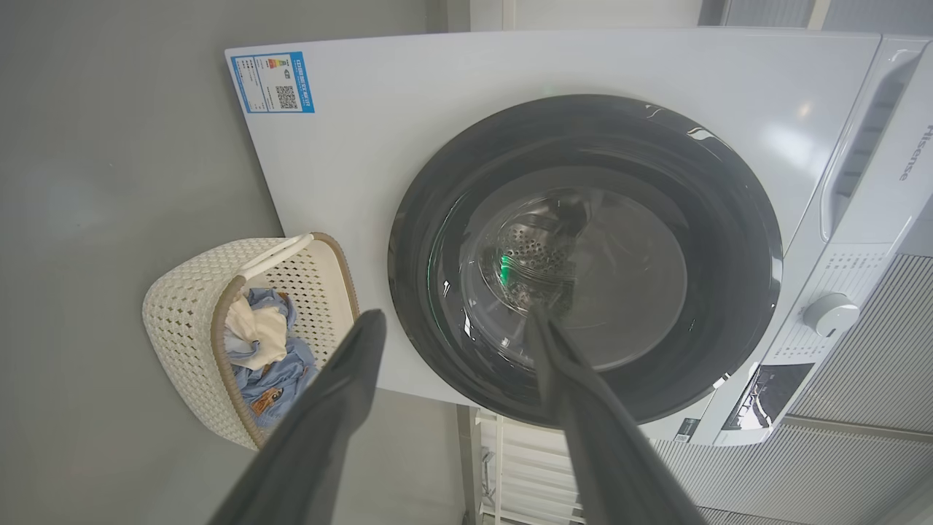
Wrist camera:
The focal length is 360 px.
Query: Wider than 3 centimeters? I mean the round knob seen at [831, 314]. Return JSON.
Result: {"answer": true}
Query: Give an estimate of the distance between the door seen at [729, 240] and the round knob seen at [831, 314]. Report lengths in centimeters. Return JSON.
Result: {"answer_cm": 16.8}
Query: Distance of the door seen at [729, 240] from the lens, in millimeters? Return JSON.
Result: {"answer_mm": 367}
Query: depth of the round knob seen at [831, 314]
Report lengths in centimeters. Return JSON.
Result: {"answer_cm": 39.4}
